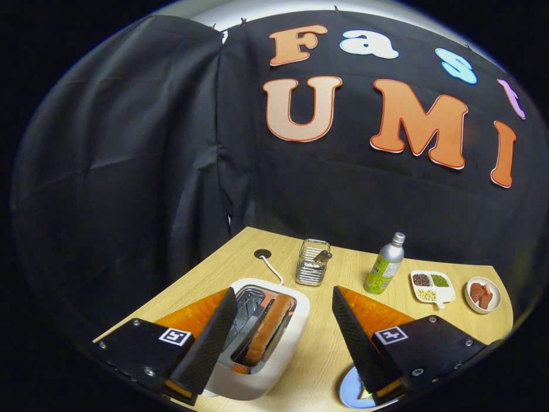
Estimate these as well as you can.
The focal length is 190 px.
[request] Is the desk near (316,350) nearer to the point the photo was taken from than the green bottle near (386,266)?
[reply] yes
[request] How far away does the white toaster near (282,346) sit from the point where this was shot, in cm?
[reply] I'd estimate 14.7 centimetres.
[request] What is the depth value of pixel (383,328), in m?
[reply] Its depth is about 0.068 metres.
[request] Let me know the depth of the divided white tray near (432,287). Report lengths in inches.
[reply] The camera is 14.3 inches from the divided white tray near (432,287).
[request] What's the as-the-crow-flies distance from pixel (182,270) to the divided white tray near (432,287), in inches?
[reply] ~39.4 inches
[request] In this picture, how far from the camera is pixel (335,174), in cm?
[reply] 66.7 centimetres from the camera.
